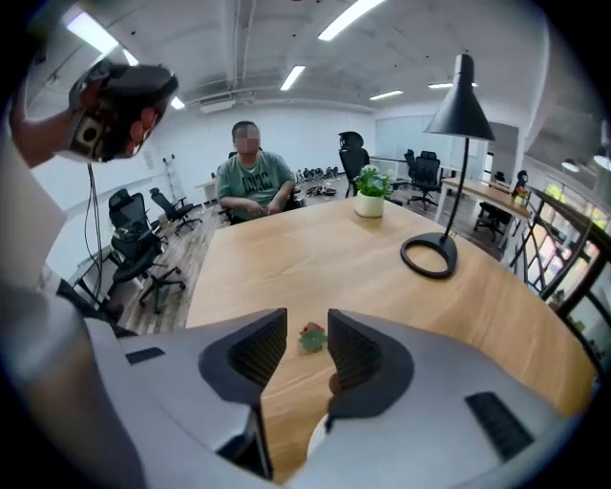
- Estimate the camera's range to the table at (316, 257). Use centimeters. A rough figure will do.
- 36 cm.
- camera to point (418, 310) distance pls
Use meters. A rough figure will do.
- 0.20 m.
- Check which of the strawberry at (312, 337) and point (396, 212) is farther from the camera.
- Point (396, 212).
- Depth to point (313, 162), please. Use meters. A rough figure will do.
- 4.92 m.
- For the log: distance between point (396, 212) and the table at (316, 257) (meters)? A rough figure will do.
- 0.41 m.
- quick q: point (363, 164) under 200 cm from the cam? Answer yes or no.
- Yes.
